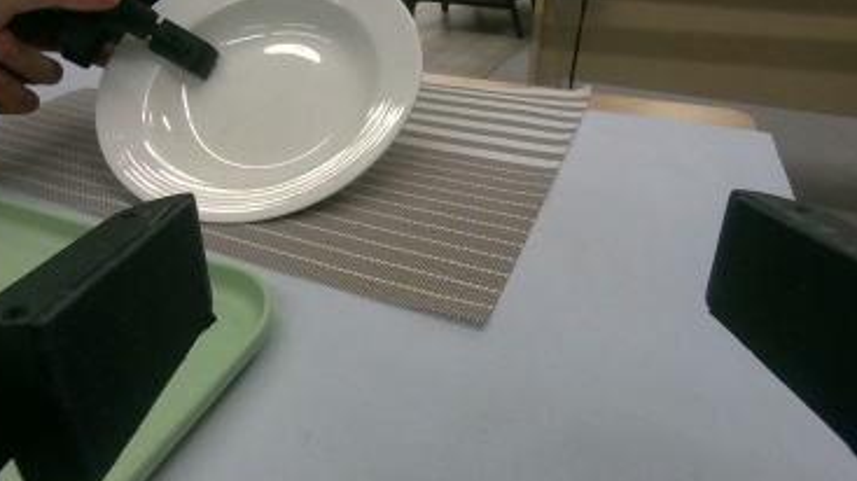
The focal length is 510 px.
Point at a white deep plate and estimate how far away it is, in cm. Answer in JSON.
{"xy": [255, 138], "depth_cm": 32.6}
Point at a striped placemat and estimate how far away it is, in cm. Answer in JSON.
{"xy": [414, 239], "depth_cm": 26.8}
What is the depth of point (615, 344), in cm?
20.5
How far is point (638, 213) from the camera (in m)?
0.285
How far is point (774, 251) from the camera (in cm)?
8.3
